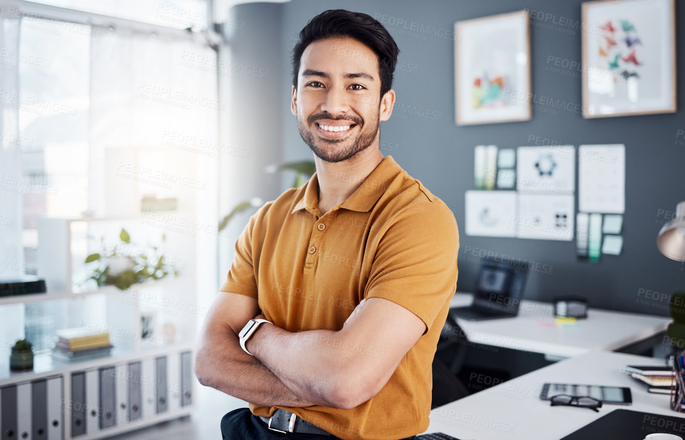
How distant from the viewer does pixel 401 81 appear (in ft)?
13.4

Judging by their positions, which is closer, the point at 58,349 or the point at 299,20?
the point at 58,349

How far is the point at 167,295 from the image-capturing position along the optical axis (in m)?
3.98

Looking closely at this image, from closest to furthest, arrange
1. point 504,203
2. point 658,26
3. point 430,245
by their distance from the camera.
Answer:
point 430,245, point 658,26, point 504,203

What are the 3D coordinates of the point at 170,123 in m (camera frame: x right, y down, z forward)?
(-1.31, -0.73, 4.54)

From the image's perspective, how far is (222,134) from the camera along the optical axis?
495 centimetres

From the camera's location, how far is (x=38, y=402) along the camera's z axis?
3.12m

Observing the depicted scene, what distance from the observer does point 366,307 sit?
1.26 meters

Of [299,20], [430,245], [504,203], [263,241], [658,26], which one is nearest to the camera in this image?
[430,245]

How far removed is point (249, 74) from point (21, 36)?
165 cm

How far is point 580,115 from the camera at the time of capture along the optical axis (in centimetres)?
341

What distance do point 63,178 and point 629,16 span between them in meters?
3.58

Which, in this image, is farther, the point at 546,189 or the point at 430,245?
the point at 546,189

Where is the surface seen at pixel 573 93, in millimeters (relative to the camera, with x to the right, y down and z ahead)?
(1330, -726, 3428)

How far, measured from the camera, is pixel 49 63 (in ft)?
12.8

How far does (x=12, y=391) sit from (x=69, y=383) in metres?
0.29

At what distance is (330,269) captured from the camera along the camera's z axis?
1.41 meters

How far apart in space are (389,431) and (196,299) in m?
2.84

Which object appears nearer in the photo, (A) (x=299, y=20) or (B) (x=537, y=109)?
(B) (x=537, y=109)

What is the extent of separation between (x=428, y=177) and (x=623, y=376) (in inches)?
83.3

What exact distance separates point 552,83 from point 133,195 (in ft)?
8.49

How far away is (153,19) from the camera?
452 cm

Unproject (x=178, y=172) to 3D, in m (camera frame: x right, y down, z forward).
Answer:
(-1.06, -0.31, 3.84)
